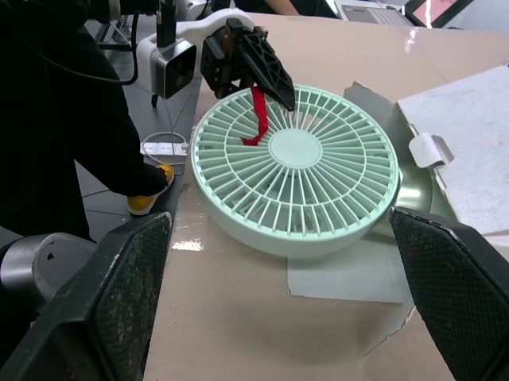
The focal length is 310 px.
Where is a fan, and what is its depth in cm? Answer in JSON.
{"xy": [296, 167], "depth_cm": 21.4}
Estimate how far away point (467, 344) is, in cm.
6.5
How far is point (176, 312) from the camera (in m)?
0.212
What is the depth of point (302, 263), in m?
0.243
